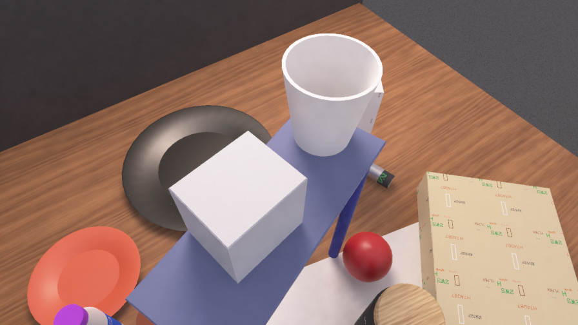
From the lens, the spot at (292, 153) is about 13.9 in away.
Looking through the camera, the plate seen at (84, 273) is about 21.2 in away.
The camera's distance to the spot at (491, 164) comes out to 26.6 in.
